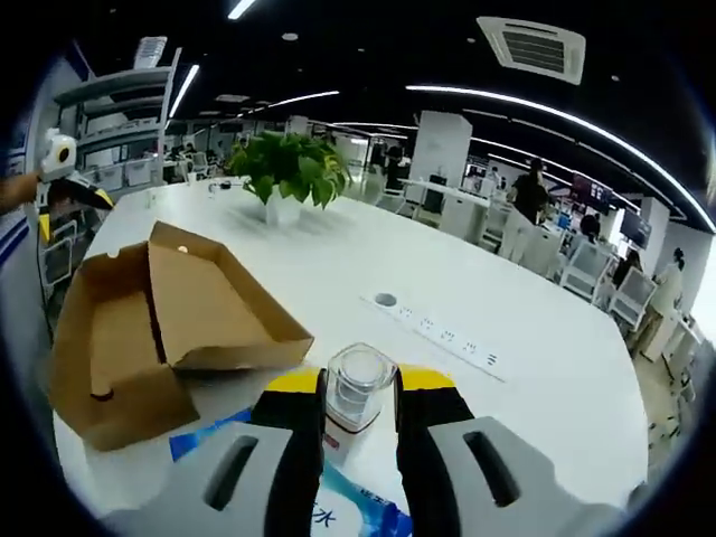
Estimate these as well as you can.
The distance between the lens and the spot at pixel (398, 149) is 5220 mm.
In this image, the depth of the spot at pixel (509, 275) is roughly 622 mm.
From the look of it, the spot at pixel (243, 327) is 256 mm from the camera.
The depth of the spot at pixel (167, 275) is 237 mm.
